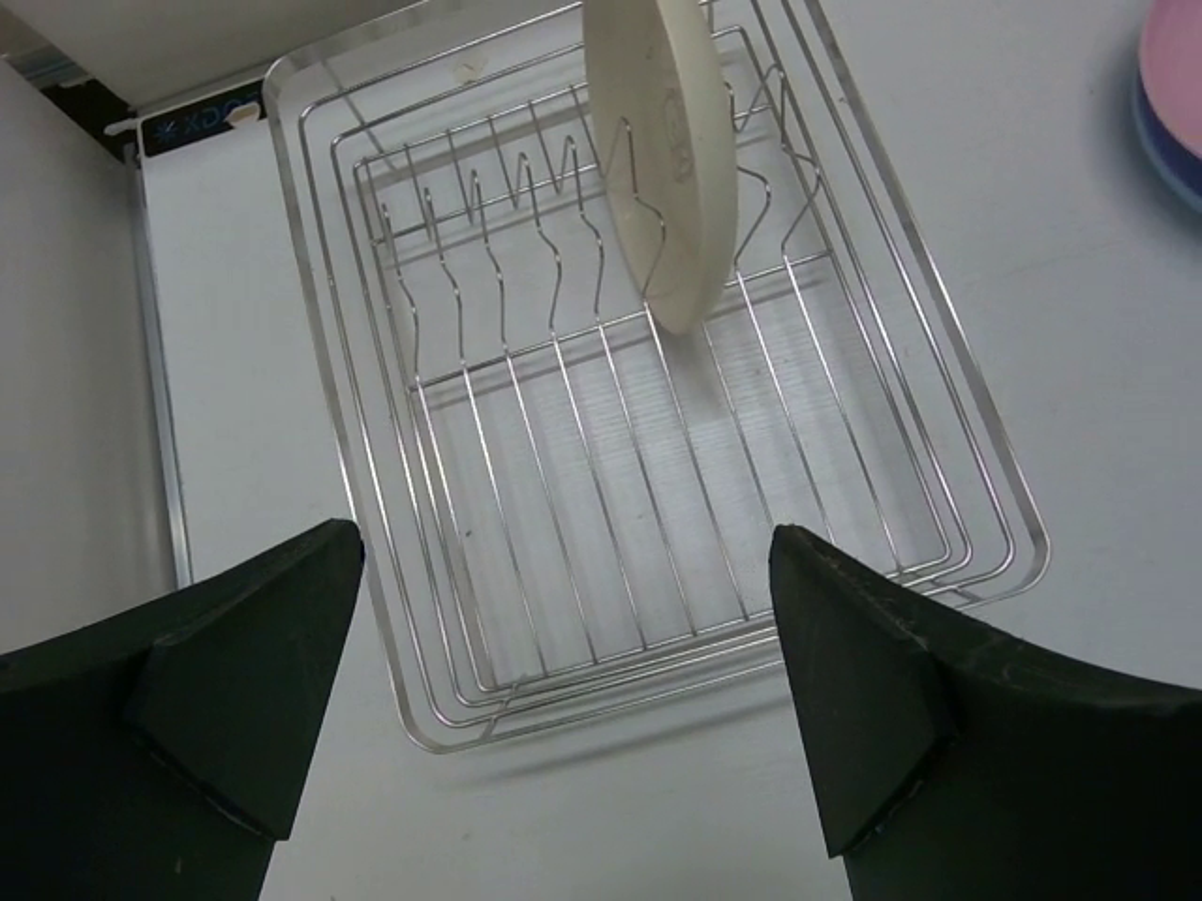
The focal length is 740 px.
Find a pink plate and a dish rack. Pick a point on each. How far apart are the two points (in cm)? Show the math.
Pink plate: pixel (1171, 74), depth ≈ 44.4 cm
Dish rack: pixel (573, 477), depth ≈ 46.7 cm
Difference across the image ≈ 43.8 cm
Depth difference = 46.7 - 44.4 = 2.3 cm
Total distance = √(difference across the image² + depth difference²) = √(43.8² + 2.3²) = 43.9 cm
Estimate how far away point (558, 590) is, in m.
0.457
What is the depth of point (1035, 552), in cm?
40.6
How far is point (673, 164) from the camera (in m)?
0.384
